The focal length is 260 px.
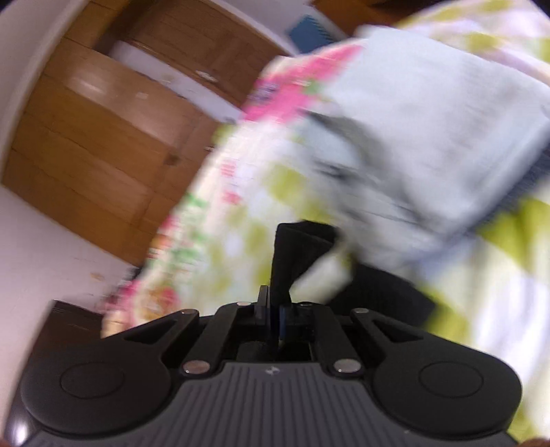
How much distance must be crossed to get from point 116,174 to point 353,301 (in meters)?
2.429

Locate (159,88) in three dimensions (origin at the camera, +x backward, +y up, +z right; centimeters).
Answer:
(-183.2, 127.4, -100.6)

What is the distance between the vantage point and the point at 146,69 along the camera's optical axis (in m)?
2.099

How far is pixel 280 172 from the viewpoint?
0.475 meters

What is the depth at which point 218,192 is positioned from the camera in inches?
30.63

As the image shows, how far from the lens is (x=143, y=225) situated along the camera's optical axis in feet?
7.508

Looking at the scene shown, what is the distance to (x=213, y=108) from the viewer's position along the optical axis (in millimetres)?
2517

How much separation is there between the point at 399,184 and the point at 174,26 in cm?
307.8

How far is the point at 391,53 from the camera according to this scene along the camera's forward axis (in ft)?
0.647

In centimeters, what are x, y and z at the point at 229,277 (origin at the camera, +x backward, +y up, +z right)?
(-47.6, -8.5, -8.4)

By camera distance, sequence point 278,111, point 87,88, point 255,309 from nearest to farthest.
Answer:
point 255,309, point 278,111, point 87,88

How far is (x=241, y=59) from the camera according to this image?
2.353m

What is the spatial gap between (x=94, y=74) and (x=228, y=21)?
5.094 ft

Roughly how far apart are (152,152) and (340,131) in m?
2.250

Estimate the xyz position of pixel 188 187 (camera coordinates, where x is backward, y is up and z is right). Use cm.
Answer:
(-227.1, 42.7, -79.4)

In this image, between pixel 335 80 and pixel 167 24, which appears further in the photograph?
pixel 167 24

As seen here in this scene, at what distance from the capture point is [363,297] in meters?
0.217

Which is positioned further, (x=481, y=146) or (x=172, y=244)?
(x=172, y=244)

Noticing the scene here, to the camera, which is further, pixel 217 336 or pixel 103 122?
pixel 103 122

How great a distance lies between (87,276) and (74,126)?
139.5 cm

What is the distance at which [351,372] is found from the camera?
53 millimetres

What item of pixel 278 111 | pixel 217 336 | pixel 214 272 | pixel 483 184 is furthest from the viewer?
pixel 278 111

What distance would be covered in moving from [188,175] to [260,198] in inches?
76.81
